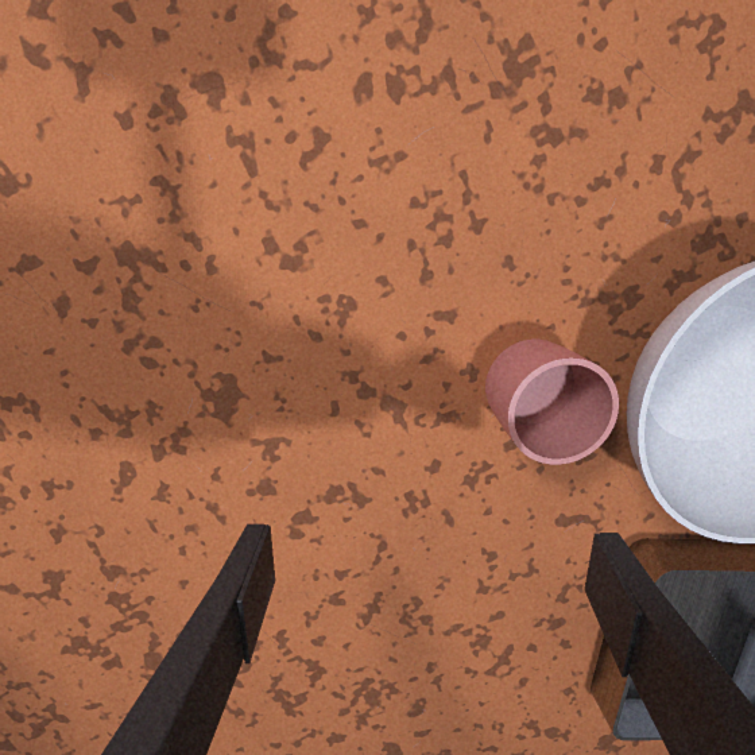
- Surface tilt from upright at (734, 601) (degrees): 90
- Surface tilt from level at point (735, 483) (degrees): 54
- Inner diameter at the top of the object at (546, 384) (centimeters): 4
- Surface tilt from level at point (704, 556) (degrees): 90
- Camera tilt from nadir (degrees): 18
